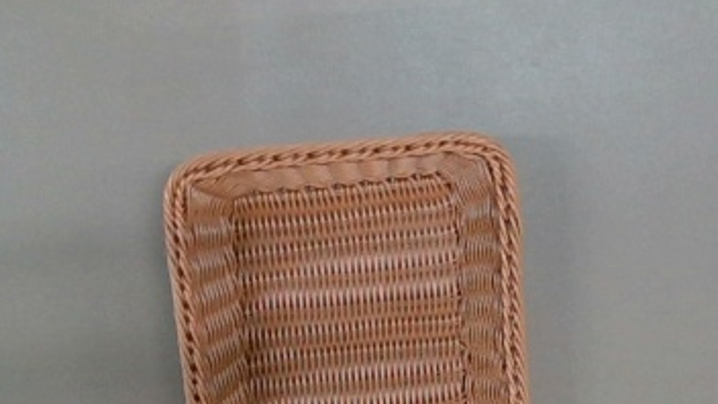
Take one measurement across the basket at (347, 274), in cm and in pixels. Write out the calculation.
Physical size ≈ 23.7 cm
Opposite edges: (186, 386), (523, 355)
Size in pixels = √((523 - 186)² + (386 - 355)²) = 338 px
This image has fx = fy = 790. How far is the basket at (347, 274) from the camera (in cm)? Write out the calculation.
Depth = focal length × physical size / size in pixels = 790 × 23.7 / 338 = 55.4 cm
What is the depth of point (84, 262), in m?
0.594
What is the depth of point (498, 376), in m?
0.574
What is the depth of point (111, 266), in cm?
59.6
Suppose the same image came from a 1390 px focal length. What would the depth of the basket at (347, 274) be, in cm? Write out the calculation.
Depth = focal length × physical size / size in pixels = 1390 × 23.7 / 338 = 97.5 cm
